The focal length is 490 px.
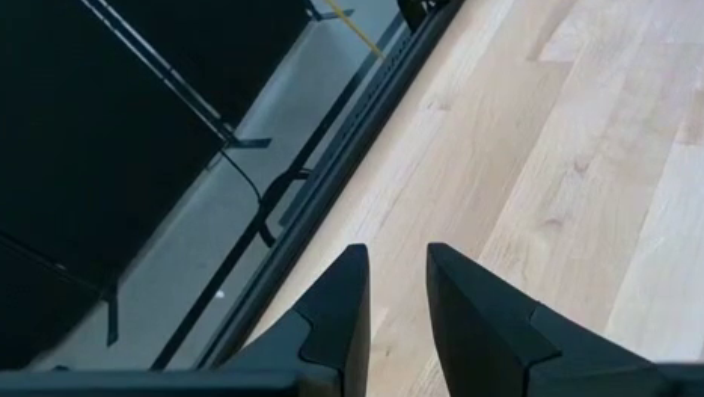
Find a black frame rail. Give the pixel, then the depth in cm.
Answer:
(383, 103), 50.4 cm

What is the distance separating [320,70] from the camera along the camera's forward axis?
7.547 feet

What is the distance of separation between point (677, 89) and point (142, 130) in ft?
6.666

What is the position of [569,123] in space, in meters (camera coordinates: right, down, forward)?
(0.175, -0.061, 0.392)

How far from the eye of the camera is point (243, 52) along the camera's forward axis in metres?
2.270

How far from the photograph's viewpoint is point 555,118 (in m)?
0.401

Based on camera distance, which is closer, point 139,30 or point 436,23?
point 436,23

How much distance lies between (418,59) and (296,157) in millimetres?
1511

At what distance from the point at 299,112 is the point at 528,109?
1827mm

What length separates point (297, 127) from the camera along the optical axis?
2122 millimetres

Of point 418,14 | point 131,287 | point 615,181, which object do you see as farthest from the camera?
point 131,287

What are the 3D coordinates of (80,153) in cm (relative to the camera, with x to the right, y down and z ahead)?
(-106.8, -17.9, 189.7)

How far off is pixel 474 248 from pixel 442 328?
0.947ft

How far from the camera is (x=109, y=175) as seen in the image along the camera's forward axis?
2.003 metres

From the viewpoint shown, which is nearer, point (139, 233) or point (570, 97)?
point (570, 97)

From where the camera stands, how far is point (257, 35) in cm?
230.2

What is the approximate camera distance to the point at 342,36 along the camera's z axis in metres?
2.371

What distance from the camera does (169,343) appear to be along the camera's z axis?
1.798 m
